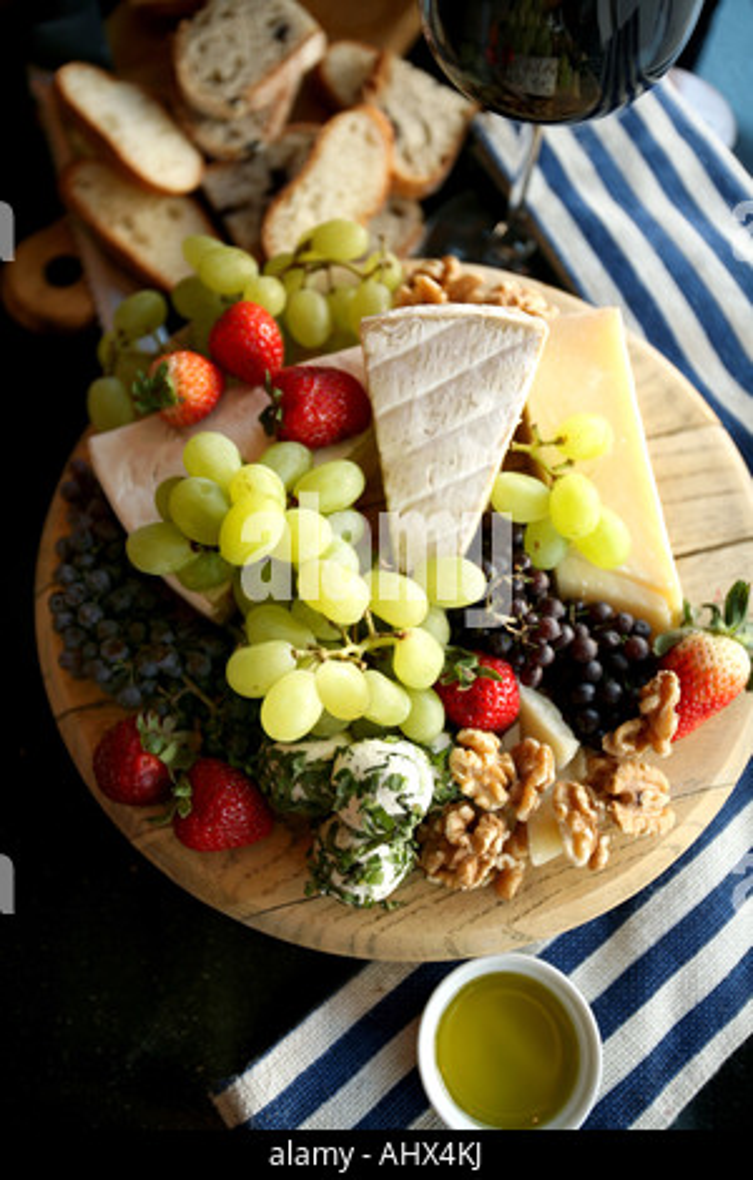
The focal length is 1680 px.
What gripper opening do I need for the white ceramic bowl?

Around 7.6 cm across.

